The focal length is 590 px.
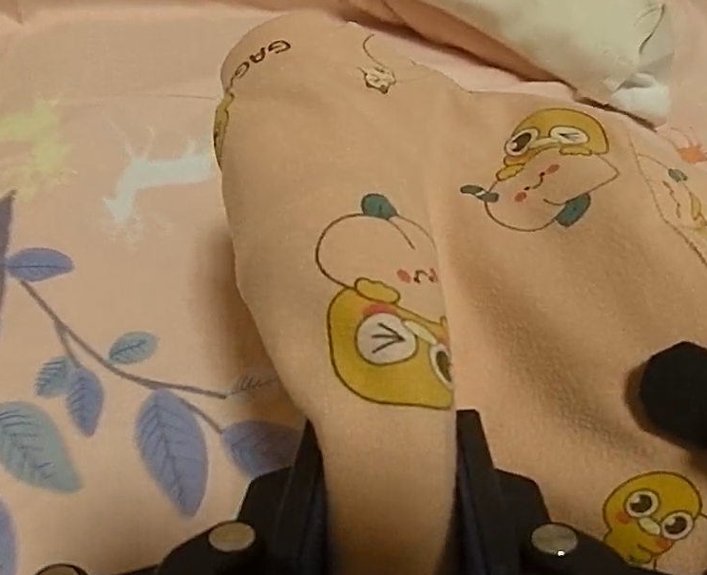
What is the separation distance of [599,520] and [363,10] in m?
0.407

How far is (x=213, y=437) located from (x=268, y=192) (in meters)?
0.101

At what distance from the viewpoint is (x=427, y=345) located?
0.349 ft

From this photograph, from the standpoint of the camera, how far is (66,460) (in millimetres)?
173

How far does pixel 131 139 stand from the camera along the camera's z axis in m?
0.284

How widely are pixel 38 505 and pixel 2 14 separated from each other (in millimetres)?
368

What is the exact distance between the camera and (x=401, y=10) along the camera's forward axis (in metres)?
0.397

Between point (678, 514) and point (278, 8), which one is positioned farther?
point (278, 8)

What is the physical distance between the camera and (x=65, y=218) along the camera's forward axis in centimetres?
24.2

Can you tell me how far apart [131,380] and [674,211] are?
0.185 metres

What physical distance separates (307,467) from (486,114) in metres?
0.121

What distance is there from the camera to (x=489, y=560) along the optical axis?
0.073 metres

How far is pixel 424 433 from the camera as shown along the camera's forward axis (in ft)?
0.317

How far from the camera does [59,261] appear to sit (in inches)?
8.91

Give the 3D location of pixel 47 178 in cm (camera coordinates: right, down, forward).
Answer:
(-15.2, -5.3, 25.6)

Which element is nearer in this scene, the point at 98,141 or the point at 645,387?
the point at 645,387

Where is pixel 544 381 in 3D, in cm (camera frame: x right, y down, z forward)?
(4.1, 2.0, 11.9)

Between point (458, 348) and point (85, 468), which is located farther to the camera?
point (85, 468)

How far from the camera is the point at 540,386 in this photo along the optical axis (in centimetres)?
11.9

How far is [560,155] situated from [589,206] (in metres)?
0.023

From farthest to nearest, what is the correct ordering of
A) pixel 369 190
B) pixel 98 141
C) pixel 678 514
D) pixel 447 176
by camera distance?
pixel 98 141
pixel 447 176
pixel 369 190
pixel 678 514

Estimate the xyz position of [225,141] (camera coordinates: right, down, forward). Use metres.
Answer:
(-0.033, -0.037, 0.143)

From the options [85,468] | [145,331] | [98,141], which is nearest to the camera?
[85,468]
